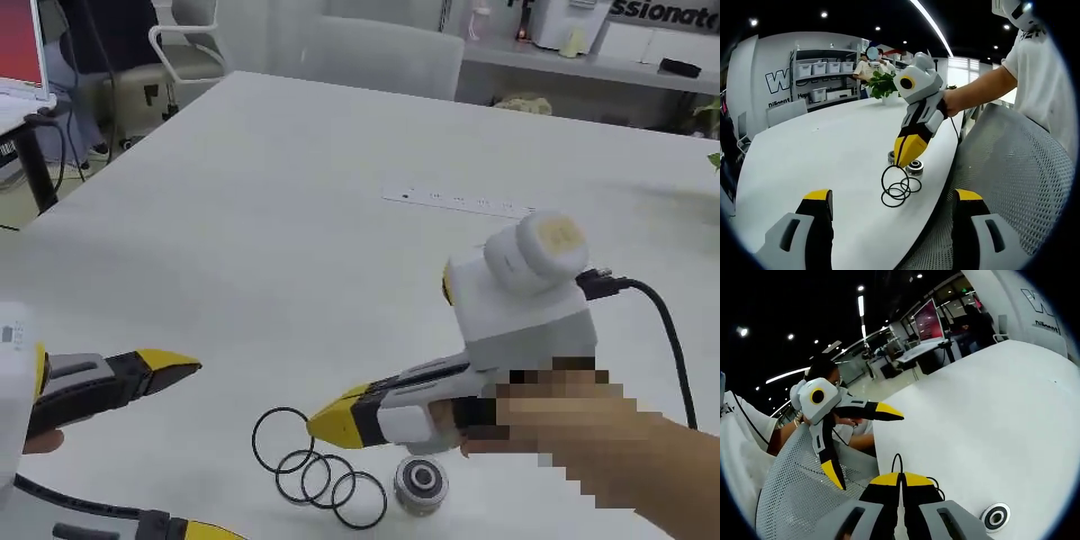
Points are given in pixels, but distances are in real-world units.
Point (836, 462) is how far from point (933, 347)? Tell me briefly.
The estimated distance from point (836, 462) to point (933, 347) is 569 mm.
Give the depth of point (833, 350) relative to the camera. Tell me briefly.
The z-distance from the camera to point (833, 350) is 3870 mm.
Out of point (952, 430) and point (933, 347), which one is the farther away? Use a full sentence.
Of point (952, 430) and point (933, 347), the more distant from the viewpoint is point (933, 347).
What's the z-distance of point (928, 407) from the camera? Use a full sentence.
Seen from the camera, point (928, 407) lies at a depth of 325 mm.
